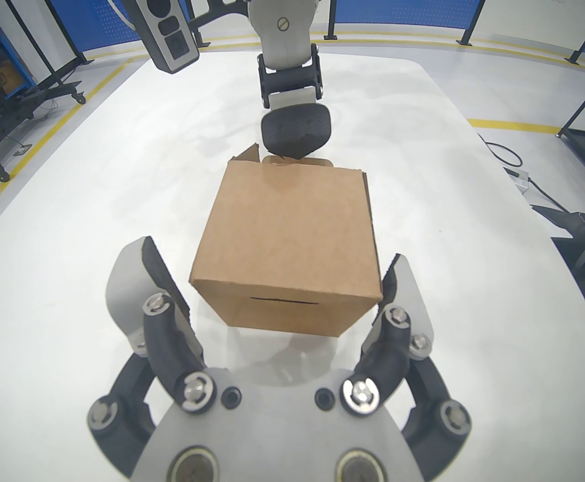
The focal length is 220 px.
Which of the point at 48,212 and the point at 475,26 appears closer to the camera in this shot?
the point at 48,212

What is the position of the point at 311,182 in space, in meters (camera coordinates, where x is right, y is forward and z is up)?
(0.017, 0.119, 0.034)

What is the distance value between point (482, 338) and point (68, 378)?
11.55 inches

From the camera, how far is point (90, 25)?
6.918ft

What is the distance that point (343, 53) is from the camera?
2.007 m

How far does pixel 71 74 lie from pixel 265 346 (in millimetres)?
3799

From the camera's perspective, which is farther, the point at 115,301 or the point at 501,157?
the point at 501,157

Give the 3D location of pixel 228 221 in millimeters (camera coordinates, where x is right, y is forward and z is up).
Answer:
(-25, 106, 12)

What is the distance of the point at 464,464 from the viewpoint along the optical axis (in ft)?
0.359

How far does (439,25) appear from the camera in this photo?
81.61 inches

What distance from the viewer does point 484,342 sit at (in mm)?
147

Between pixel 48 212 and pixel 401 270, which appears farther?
pixel 48 212

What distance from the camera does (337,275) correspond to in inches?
3.53

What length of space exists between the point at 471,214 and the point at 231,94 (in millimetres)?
380

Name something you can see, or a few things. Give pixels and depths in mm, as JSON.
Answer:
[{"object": "carton", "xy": [287, 237], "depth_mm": 100}]

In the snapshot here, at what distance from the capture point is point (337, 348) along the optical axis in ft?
0.488

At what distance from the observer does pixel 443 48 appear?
2031mm

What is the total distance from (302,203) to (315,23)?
10.346ft
